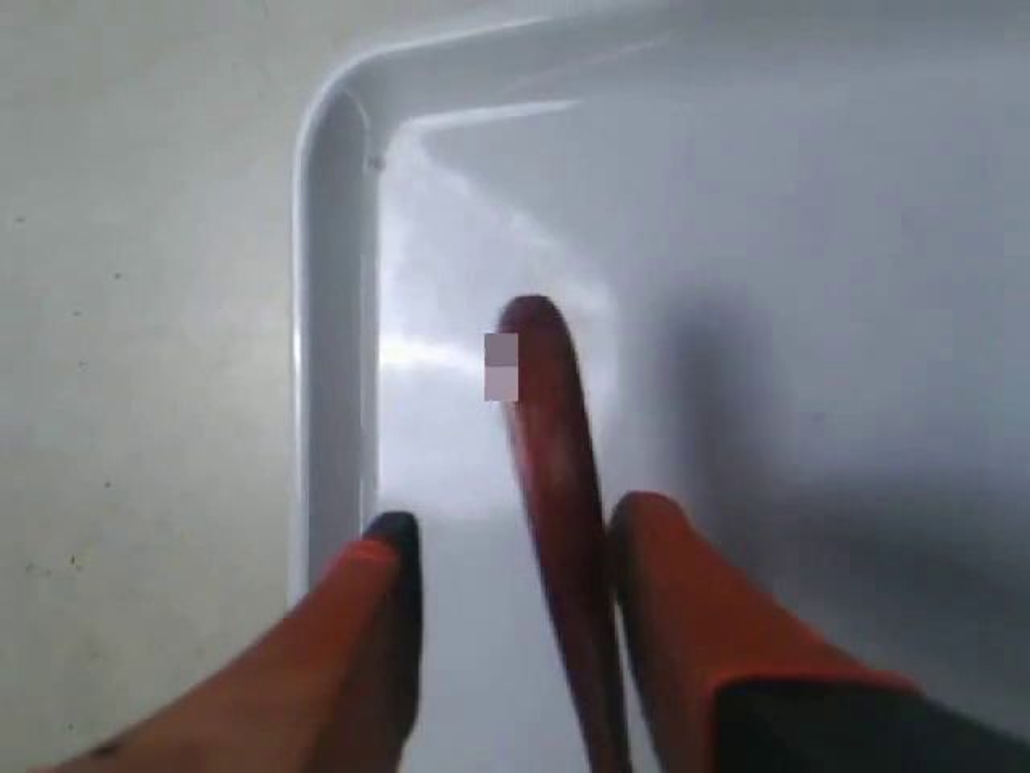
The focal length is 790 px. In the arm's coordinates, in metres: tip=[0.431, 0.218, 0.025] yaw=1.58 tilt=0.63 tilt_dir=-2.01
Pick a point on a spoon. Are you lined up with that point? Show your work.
Spoon: pixel (556, 443)
Where the gripper would land if lowered straight down: (639, 507)
Gap right in the image: about 0.012 m (measured parallel to the ground, though from here the point appears left of the landing spot)
Gap up in the image: about 0.024 m
Image right, in the arm's axes = (cos(yaw), sin(yaw)) = (cos(1.58), sin(1.58)) = (-0.009, 1.000)
Image up, in the arm's axes = (-sin(yaw), cos(yaw)) = (-1.000, -0.009)
Move = gap right * image right + gap up * image up = 0.012 * (-0.009, 1.000) + 0.024 * (-1.000, -0.009) = (-0.024, 0.012) m
Goal = tip + move = (0.431, 0.218) + (-0.024, 0.012) = (0.407, 0.230) m
Length of the move = sqrt((-0.024)^2 + 0.012^2) = 0.027 m
Lined up (within 0.02 m)? 0.027 >= 0.02, so no
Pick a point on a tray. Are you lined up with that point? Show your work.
Tray: pixel (333, 242)
Where the gripper would land if lowered straight down: (639, 507)
Gap right in the image: about -0.080 m
Gap up in the image: about 0.052 m
Image right, in the arm's axes = (cos(yaw), sin(yaw)) = (cos(1.58), sin(1.58)) = (-0.009, 1.000)
Image up, in the arm's axes = (-sin(yaw), cos(yaw)) = (-1.000, -0.009)
Move = gap right * image right + gap up * image up = -0.080 * (-0.009, 1.000) + 0.052 * (-1.000, -0.009) = (-0.051, -0.080) m
Goal = tip + move = (0.431, 0.218) + (-0.051, -0.080) = (0.380, 0.138) m
Length of the move = sqrt((-0.051)^2 + (-0.080)^2) = 0.095 m
Lined up (within 0.02 m)? 0.095 >= 0.02, so no
